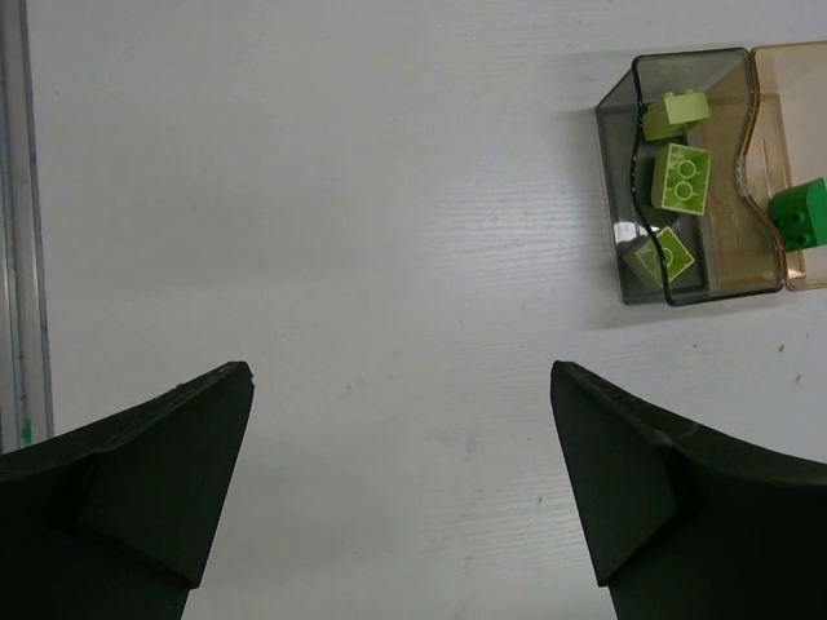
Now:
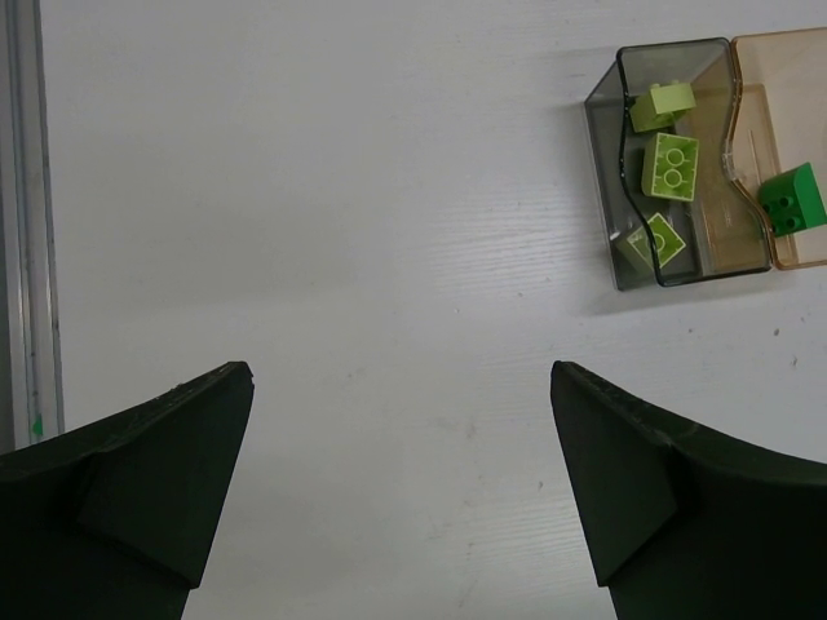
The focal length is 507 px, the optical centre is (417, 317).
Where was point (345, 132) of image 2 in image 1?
[347, 135]
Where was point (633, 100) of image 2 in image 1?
[646, 107]
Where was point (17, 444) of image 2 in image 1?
[5, 454]
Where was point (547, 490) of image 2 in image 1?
[546, 504]
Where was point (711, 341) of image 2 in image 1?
[715, 357]
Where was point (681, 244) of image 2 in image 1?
[690, 260]
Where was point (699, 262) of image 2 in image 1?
[706, 276]
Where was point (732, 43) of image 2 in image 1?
[750, 53]
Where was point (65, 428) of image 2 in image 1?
[55, 438]
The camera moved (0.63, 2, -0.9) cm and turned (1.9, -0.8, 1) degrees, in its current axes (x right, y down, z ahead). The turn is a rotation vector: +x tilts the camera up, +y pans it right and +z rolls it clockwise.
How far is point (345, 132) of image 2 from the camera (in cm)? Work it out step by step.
Match in image 1: (347, 135)
Lens distortion: small
With the camera's turn undone = (347, 135) rotated by (-1.9, 0.8, -1) degrees = (352, 155)
Disparity in y = 155 - 132 = 23 px
Pixels from centre = 155 - 317 = -162 px
Depth = (focal length · move down - pixels from centre · move ahead) / disparity = (507 · 2 - (-162) · (-0.9)) / 23 = (1014 - 145.8) / 23 = 868.2 / 23 = 37.7 cm
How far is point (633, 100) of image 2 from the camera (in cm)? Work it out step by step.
Match in image 1: (646, 107)
Lens distortion: small
With the camera's turn undone = (646, 107) rotated by (-1.9, 0.8, -1) degrees = (648, 121)
Disparity in y = 121 - 100 = 21 px
Pixels from centre = 121 - 317 = -196 px
Depth = (focal length · move down - pixels from centre · move ahead) / disparity = (507 · 2 - (-196) · (-0.9)) / 21 = (1014 - 176.4) / 21 = 837.6 / 21 = 39.9 cm
